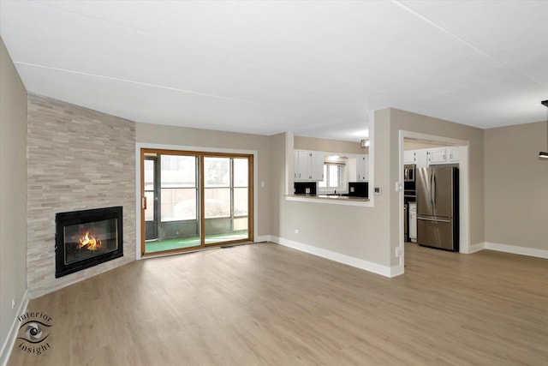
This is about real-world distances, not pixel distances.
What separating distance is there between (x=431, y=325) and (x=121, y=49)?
3787 mm

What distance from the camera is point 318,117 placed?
5.10m

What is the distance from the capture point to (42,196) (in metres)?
3.77

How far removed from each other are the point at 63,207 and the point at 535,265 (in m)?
7.39

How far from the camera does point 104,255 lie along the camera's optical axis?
4.69m

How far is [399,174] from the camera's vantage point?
14.9 feet

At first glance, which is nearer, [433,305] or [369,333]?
[369,333]

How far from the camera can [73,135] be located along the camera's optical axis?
13.8ft

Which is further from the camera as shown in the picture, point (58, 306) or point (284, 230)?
point (284, 230)

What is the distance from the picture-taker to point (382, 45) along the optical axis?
7.85ft

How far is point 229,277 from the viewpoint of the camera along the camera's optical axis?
14.4ft

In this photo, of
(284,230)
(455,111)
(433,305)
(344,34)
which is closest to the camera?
(344,34)

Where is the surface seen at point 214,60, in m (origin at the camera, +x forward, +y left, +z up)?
(2.70, 0.54, 1.12)

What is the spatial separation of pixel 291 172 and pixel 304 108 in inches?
88.4

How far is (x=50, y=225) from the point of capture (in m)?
3.87

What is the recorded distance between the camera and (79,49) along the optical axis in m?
2.45

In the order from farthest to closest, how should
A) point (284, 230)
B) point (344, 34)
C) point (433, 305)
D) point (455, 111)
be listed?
point (284, 230)
point (455, 111)
point (433, 305)
point (344, 34)

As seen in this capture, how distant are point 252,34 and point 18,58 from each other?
217cm

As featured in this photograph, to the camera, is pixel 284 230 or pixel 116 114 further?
pixel 284 230

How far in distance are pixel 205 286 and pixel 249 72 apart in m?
2.80

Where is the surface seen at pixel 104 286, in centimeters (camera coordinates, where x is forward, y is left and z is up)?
(402, 230, -141)

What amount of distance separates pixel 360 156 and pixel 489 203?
3.19m

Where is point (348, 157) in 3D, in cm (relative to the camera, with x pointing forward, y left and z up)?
(819, -205, 71)
